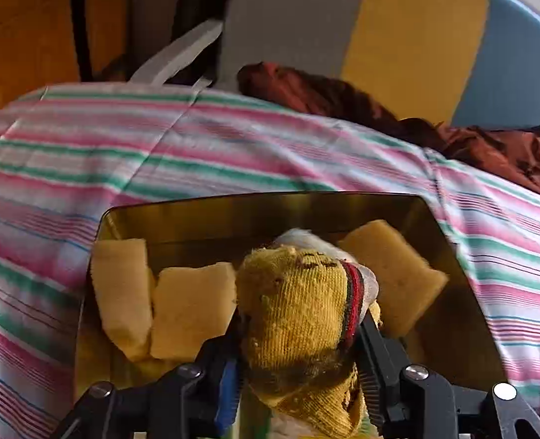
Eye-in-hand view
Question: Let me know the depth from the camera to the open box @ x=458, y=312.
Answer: Roughly 20.1 cm.

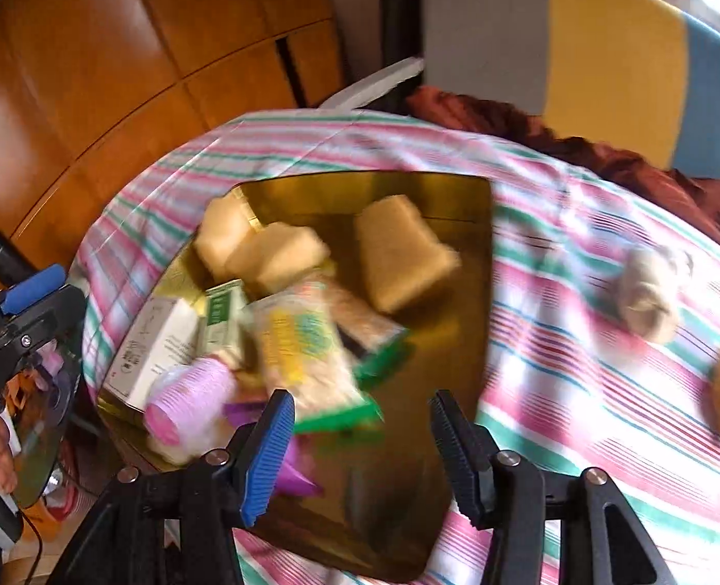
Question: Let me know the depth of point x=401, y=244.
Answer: Roughly 21.0 cm.

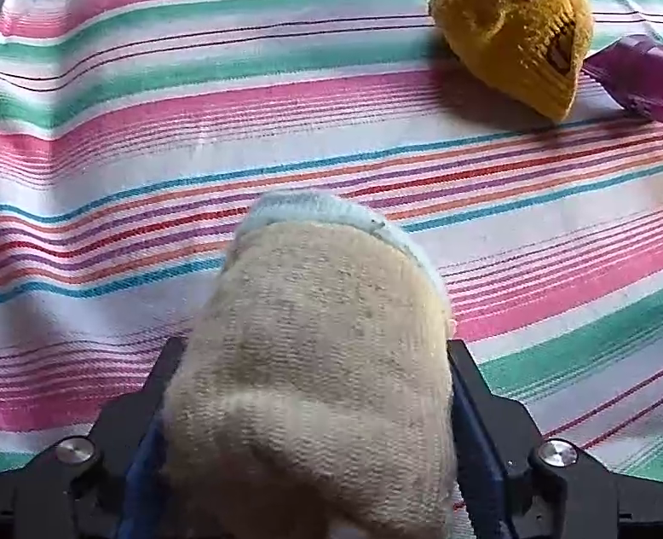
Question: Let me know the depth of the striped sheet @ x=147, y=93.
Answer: Roughly 17.5 cm.

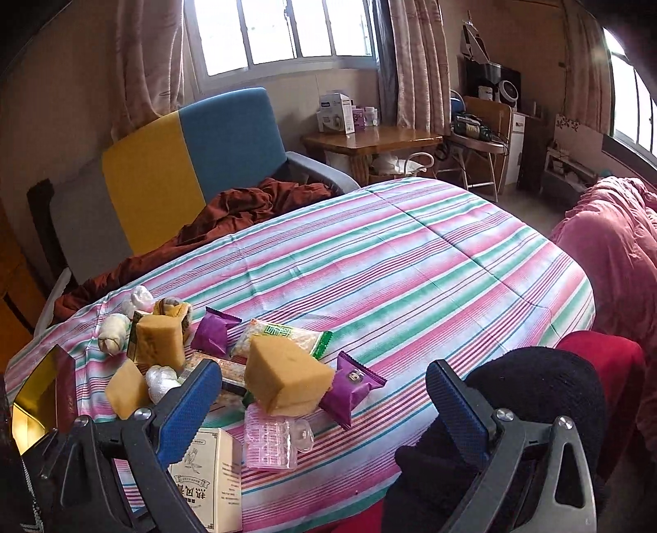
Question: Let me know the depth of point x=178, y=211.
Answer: Roughly 85.3 cm.

